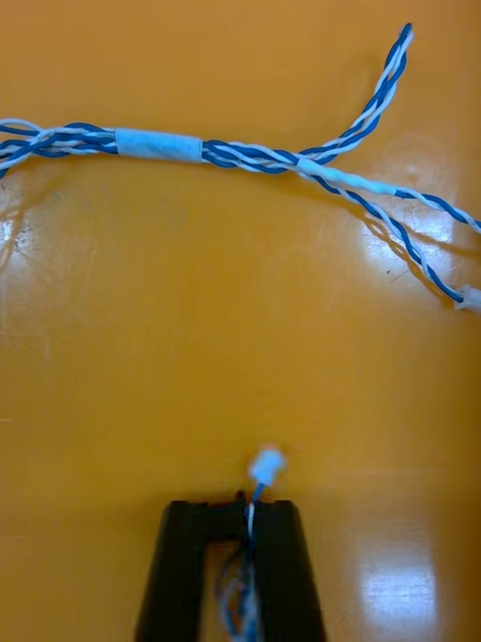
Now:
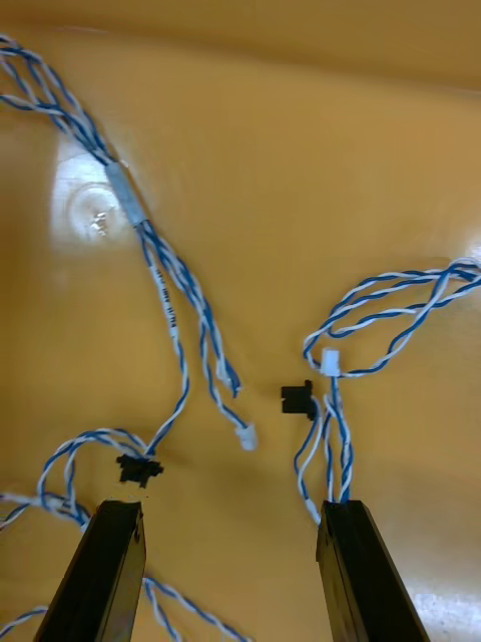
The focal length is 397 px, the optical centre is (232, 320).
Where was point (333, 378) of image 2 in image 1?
out of view
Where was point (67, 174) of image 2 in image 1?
out of view
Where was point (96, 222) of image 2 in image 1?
out of view
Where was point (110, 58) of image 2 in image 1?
out of view
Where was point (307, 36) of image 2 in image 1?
out of view
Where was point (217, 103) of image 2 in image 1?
out of view
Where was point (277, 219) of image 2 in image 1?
out of view
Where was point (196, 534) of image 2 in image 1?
out of view
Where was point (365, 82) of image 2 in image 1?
out of view
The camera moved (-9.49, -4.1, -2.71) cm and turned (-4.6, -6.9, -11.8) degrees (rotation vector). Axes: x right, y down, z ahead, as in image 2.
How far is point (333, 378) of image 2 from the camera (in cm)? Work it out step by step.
Match in image 1: out of view, so can't triangulate
Estimated depth: about 12.6 cm
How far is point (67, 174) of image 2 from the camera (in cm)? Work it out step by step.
Match in image 1: out of view, so can't triangulate
Estimated depth: about 12.9 cm
